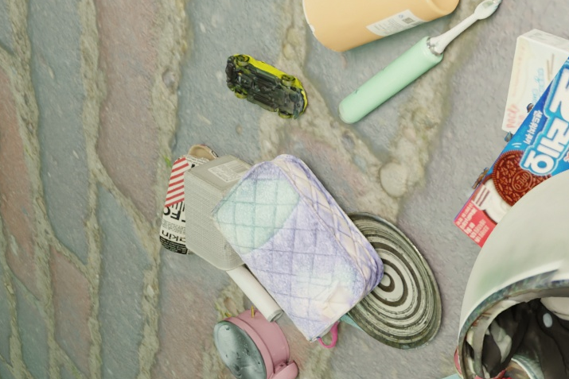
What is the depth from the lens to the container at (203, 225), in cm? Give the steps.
Opposite edges: (227, 155), (219, 269)
Physical span across the view ≈ 14.7 cm
Span in pixels = √((227 - 219)² + (269 - 155)²) = 114 px
Focal length ≈ 730 px
Depth = focal length · physical span / span in pixels = 730 · 14.7 / 114 = 94.1 cm
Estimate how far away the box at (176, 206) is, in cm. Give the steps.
Opposite edges: (199, 144), (168, 250)
Physical span across the view ≈ 15.4 cm
Span in pixels = √((199 - 168)² + (250 - 144)²) = 110 px
Depth = focal length · physical span / span in pixels = 730 · 15.4 / 110 = 102.2 cm
